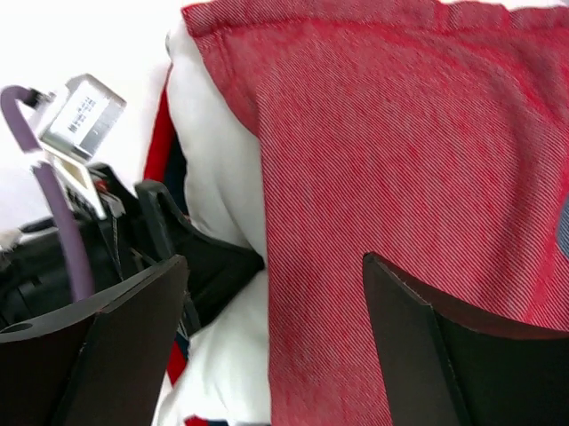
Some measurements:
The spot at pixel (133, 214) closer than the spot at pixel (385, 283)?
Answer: no
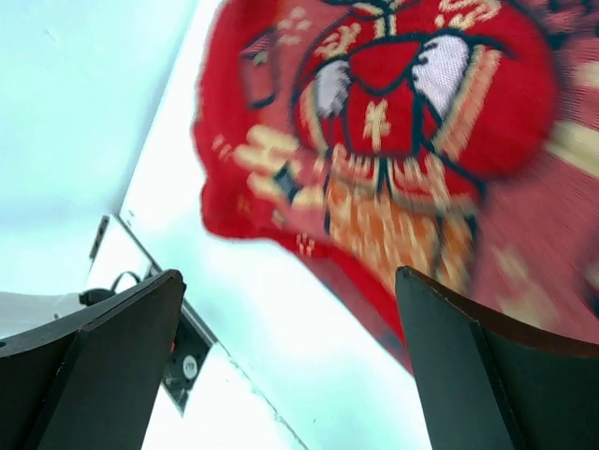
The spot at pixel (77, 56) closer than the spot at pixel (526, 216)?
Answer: no
